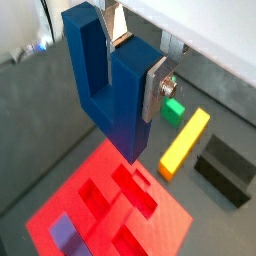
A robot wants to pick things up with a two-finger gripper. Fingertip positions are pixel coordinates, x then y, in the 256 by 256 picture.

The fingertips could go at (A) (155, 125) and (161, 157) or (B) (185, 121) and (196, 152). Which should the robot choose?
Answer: B

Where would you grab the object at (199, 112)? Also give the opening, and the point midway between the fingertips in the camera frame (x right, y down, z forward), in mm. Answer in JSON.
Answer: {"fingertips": [[175, 136], [193, 153]], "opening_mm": 60, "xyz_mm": [169, 34, 444]}

